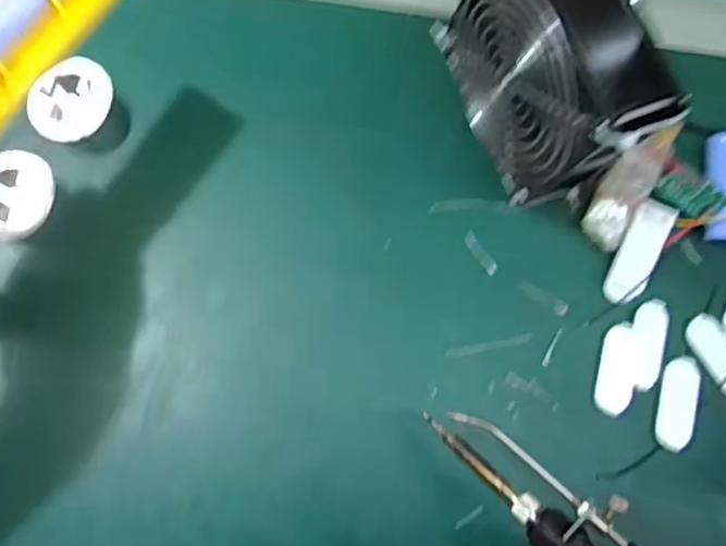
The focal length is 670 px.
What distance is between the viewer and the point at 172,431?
14.66 inches

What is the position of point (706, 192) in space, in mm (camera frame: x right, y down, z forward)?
(203, -49, 423)

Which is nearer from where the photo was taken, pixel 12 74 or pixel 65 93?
pixel 12 74

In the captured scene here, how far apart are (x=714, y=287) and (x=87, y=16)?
0.379 meters

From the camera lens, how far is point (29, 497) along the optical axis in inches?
13.94

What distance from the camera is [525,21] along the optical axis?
339mm

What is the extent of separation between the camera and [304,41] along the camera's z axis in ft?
1.552

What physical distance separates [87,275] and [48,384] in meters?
0.065

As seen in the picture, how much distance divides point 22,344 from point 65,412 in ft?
0.153

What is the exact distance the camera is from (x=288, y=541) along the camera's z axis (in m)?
0.368

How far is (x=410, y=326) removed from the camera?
0.400 m

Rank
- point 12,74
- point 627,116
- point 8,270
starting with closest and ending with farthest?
point 12,74, point 627,116, point 8,270

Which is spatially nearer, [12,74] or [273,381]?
[12,74]

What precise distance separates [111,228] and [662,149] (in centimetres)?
33.7

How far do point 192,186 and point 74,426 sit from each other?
154mm

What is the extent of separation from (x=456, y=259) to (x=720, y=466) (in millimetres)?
187

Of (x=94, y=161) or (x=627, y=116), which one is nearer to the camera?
(x=627, y=116)

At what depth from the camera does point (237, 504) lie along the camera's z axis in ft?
1.208

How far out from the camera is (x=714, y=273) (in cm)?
42.7

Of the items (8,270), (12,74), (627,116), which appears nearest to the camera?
(12,74)

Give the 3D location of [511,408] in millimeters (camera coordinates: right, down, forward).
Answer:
(83, 77, 398)

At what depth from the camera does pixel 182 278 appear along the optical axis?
1.278 feet

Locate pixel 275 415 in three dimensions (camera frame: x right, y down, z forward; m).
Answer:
(-0.050, 0.080, 0.379)
